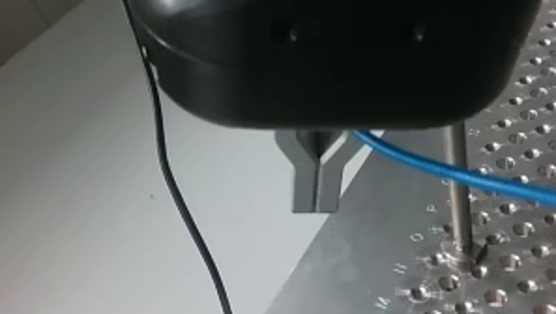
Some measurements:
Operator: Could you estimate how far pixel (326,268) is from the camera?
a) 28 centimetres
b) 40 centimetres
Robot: a)
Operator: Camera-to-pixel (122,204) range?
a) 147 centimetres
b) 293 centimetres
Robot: a)
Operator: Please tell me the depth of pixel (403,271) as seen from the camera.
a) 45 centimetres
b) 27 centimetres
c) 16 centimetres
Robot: b)
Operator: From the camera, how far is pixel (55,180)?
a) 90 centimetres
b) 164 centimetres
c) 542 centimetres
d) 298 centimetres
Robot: b)
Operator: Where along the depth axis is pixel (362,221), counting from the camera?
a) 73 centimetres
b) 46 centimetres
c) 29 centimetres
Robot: c)
